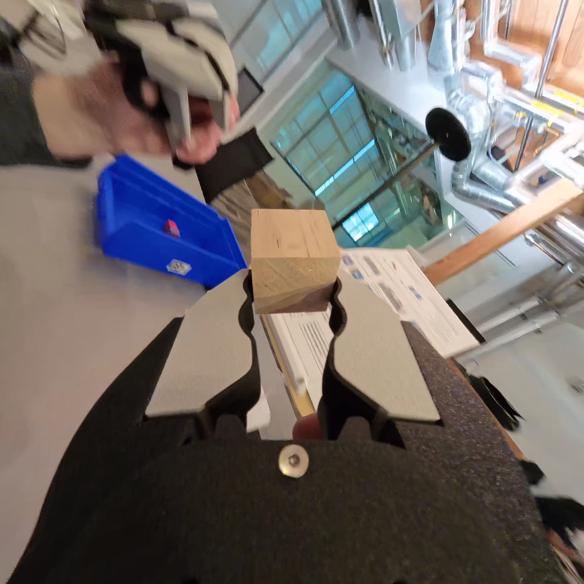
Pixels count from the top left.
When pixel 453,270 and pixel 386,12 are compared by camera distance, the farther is pixel 386,12.
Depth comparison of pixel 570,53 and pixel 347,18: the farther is pixel 347,18.
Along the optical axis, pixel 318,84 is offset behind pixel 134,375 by 14.9 feet.
